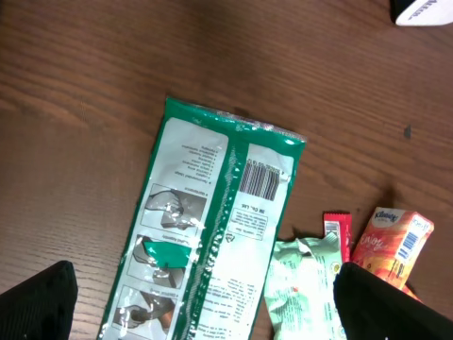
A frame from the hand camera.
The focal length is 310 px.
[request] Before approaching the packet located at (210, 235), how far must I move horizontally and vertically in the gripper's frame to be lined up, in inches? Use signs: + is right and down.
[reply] (0.3, 4.1)
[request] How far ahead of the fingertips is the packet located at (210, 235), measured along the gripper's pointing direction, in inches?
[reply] 6.2
